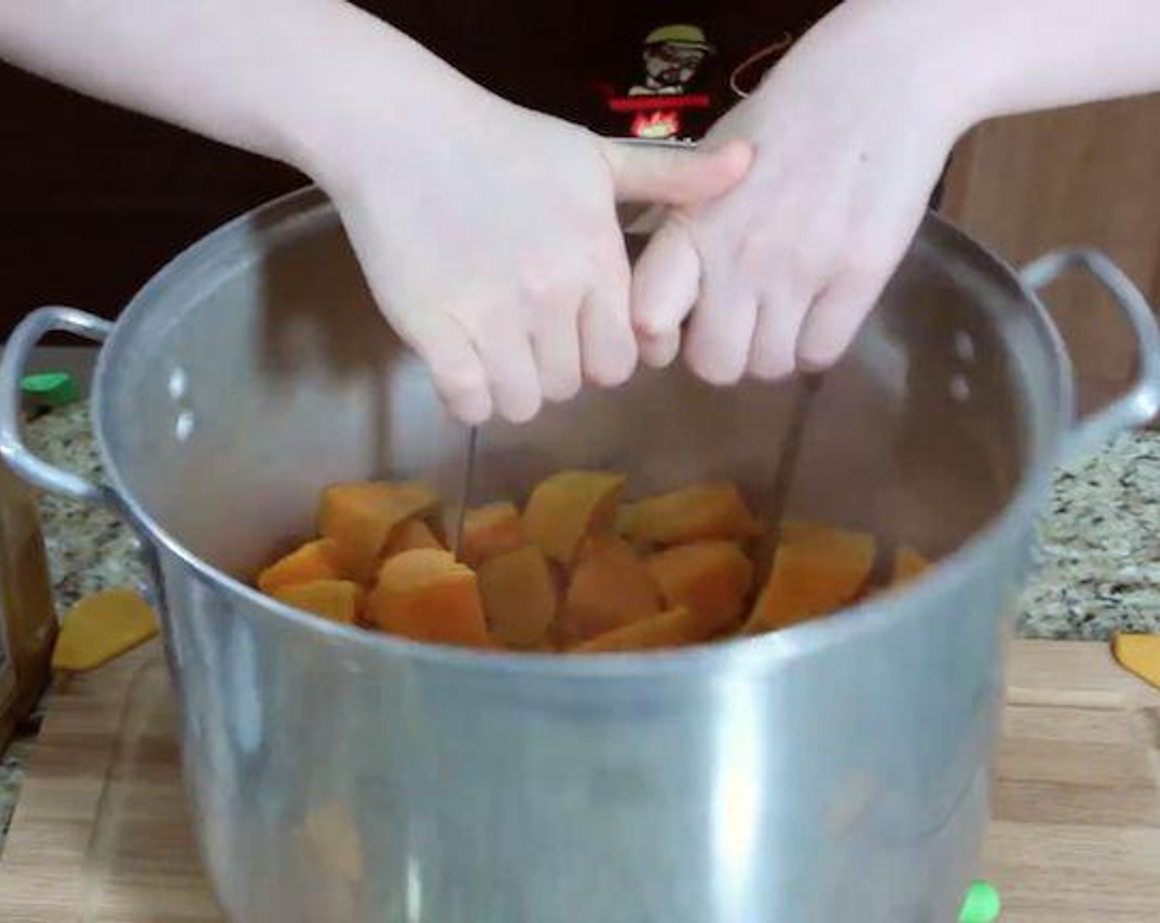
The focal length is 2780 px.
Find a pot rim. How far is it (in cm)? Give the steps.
Pixel: (607, 665)
Opposite edges: (105, 463), (1024, 526)
Size in the image = √((1024 − 105)² + (526 − 463)²) = 921 px
Actual size ≈ 30.0 cm
Distance = focal length × actual size / size in the image = 2780 × 30.0 / 921 = 90.6 cm
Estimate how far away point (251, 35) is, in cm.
98.2
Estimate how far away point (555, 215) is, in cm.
99.2
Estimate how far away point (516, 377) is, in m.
1.01
